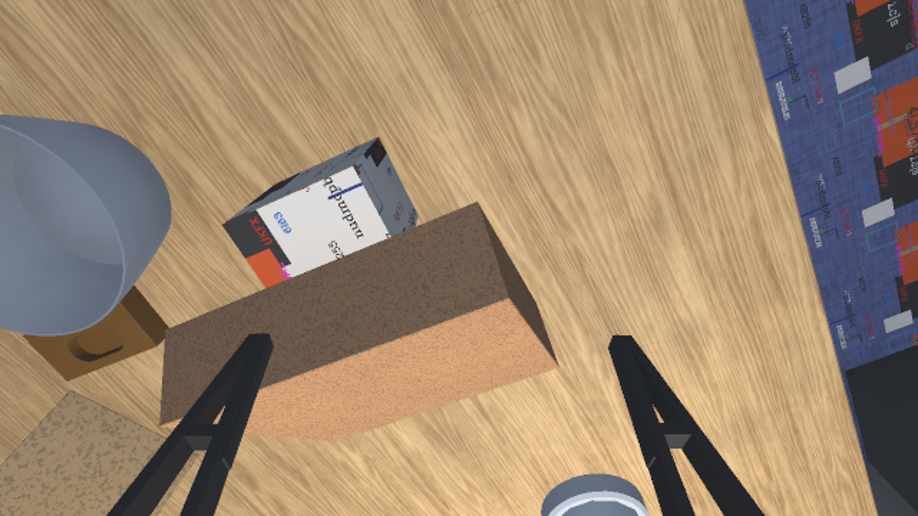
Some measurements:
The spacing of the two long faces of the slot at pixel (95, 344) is 0.021 m.
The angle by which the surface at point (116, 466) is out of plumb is 34°.
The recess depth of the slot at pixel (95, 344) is 0.008 m.
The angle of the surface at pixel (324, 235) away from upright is 90°.
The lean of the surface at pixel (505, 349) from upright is 52°.
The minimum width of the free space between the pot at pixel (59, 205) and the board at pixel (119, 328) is 0.014 m.
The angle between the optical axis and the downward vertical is 25°.
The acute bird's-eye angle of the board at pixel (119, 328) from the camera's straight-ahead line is 66°.
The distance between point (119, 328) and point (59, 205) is 0.086 m.
